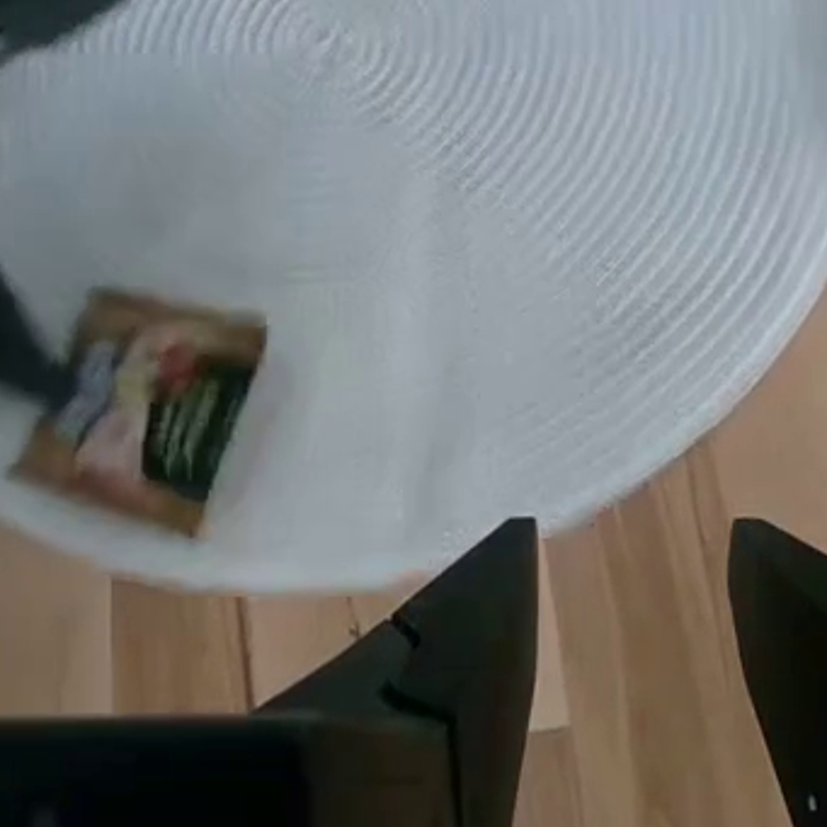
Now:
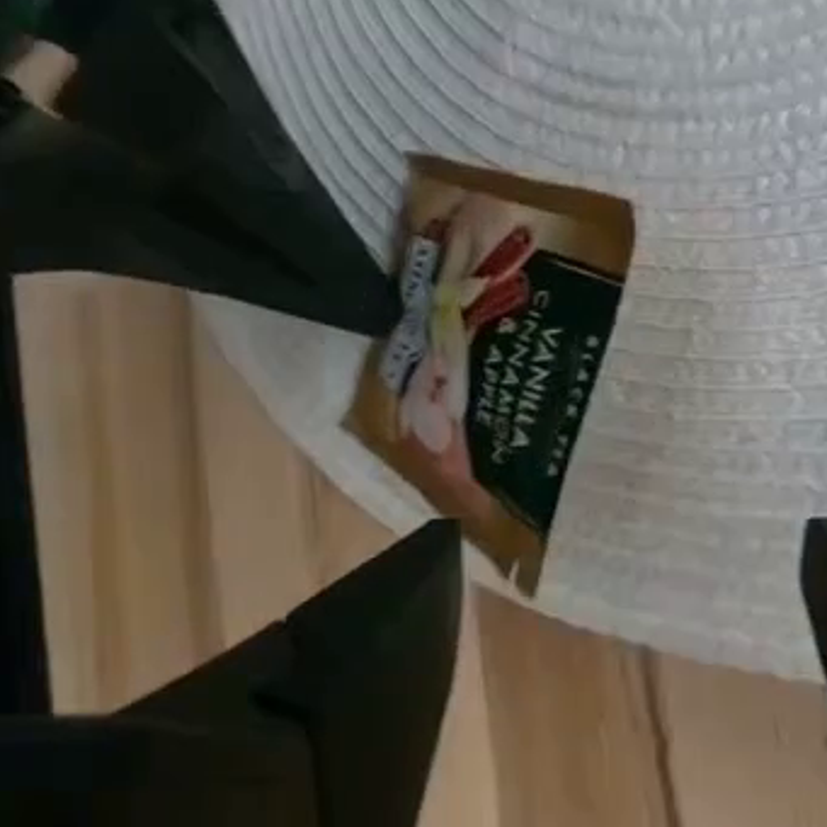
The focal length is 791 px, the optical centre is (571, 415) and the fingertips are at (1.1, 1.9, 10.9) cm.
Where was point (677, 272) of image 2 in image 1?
[284, 360]
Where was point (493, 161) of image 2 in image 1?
[158, 298]
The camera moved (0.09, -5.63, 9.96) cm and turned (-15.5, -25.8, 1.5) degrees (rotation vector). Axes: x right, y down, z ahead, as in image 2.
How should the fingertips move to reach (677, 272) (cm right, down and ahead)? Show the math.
Same point in image 1: (284, 360)
Lens distortion: small
Without the rotation = (284, 360) rotated by (15.5, 25.8, -1.5) degrees = (645, 145)
Shift in y = 145 - 272 = -127 px
Pixels from centre = 145 - 415 = -270 px
Depth = (focal length * move down - pixels from centre * move ahead) / shift = (791 * (-5.63) - (-270) * 9.96) / (-127) = (-4453.33 - (-2689.2)) / (-127) = -1764.13 / (-127) = 13.9 cm
Right of the camera = (x - centre x) * depth / focal length = (677 - 571) * 13.9 / 791 = 1.9 cm
Down from the camera = (y - centre y) * depth / focal length = (272 - 415) * 13.9 / 791 = -2.5 cm
From the fingertips = (right, down, depth) - fingertips = (1.9, -2.5, 13.9) - (1.1, 1.9, 10.9) = (0.8, -4.4, 3.0) cm
Between the fingers? no
